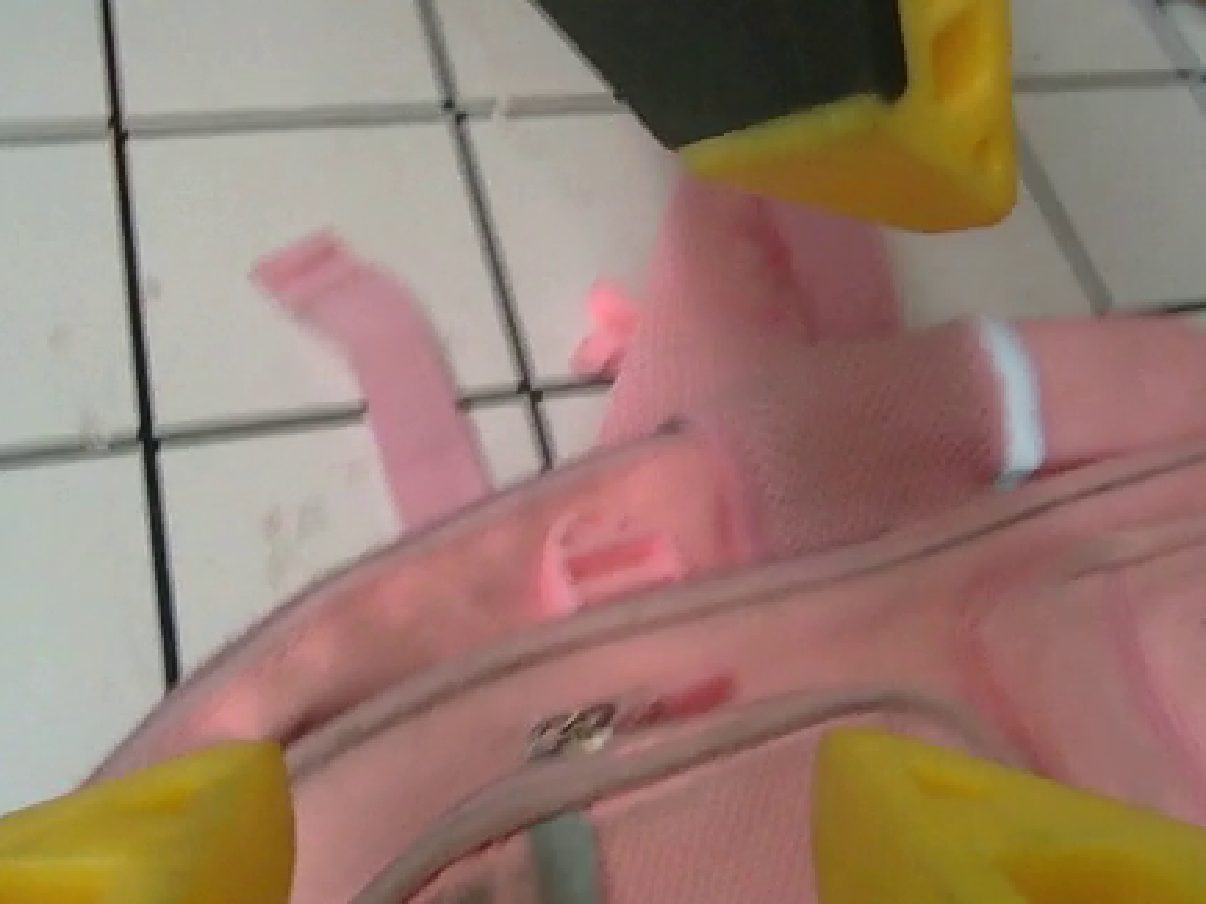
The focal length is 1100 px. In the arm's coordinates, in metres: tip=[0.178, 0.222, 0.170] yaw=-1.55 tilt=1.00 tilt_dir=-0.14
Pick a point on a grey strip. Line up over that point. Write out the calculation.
Grey strip: pixel (564, 844)
Going straight down, the gripper lands at: (408, 893)
Gap right in the image ≈ 0.025 m
Gap up in the image ≈ 0.007 m
Image right, in the arm's axes = (cos(yaw), sin(yaw)) = (cos(-1.55), sin(-1.55)) = (0.021, -1.000)
Image up, in the arm's axes = (-sin(yaw), cos(yaw)) = (1.000, 0.021)
Move = gap right × image right + gap up × image up = 0.025 × (0.021, -1.000) + 0.007 × (1.000, 0.021) = (0.008, -0.025) m
Target = tip + move = (0.178, 0.222) + (0.008, -0.025) = (0.186, 0.197) m
Length of the move = √(0.008² + (-0.025)²) = 0.026 m
Lined up already (within 0.02 m)? 0.026 ≥ 0.02, so no
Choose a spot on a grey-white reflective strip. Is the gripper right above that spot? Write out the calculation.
Grey-white reflective strip: pixel (1027, 442)
Going straight down, the gripper lands at: (408, 893)
Gap right in the image ≈ 0.152 m
Gap up in the image ≈ 0.106 m
Image right, in the arm's axes = (cos(yaw), sin(yaw)) = (cos(-1.55), sin(-1.55)) = (0.021, -1.000)
Image up, in the arm's axes = (-sin(yaw), cos(yaw)) = (1.000, 0.021)
Move = gap right × image right + gap up × image up = 0.152 × (0.021, -1.000) + 0.106 × (1.000, 0.021) = (0.109, -0.150) m
Target = tip + move = (0.178, 0.222) + (0.109, -0.150) = (0.287, 0.072) m
Length of the move = √(0.109² + (-0.150)²) = 0.185 m
Lined up (within 0.02 m)? 0.185 ≥ 0.02, so no
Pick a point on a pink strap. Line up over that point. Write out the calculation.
Pink strap: pixel (433, 464)
Going straight down, the gripper lands at: (408, 893)
Gap right in the image ≈ 0.011 m
Gap up in the image ≈ 0.107 m
Image right, in the arm's axes = (cos(yaw), sin(yaw)) = (cos(-1.55), sin(-1.55)) = (0.021, -1.000)
Image up, in the arm's axes = (-sin(yaw), cos(yaw)) = (1.000, 0.021)
Move = gap right × image right + gap up × image up = 0.011 × (0.021, -1.000) + 0.107 × (1.000, 0.021) = (0.107, -0.009) m
Target = tip + move = (0.178, 0.222) + (0.107, -0.009) = (0.285, 0.213) m
Length of the move = √(0.107² + (-0.009)²) = 0.107 m
Lined up already (within 0.02 m)? 0.107 ≥ 0.02, so no
